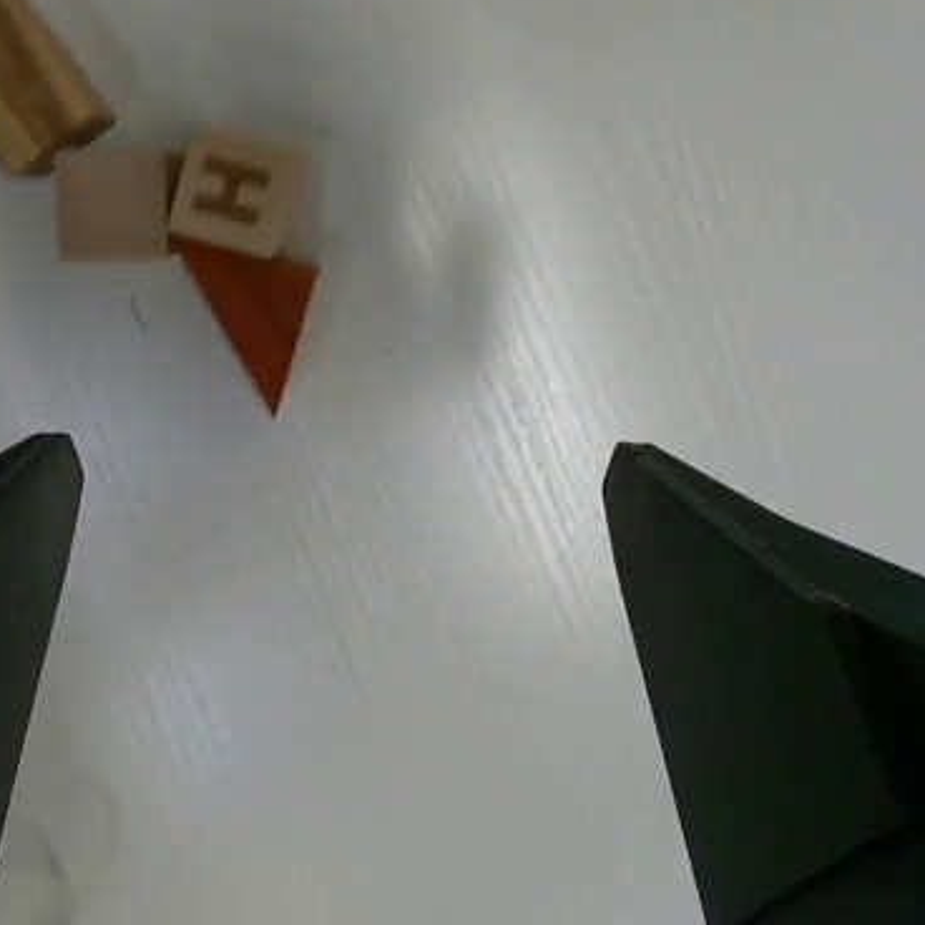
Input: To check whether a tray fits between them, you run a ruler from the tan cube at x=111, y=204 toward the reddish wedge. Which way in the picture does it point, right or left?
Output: Right.
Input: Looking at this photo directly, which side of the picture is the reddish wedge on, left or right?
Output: Left.
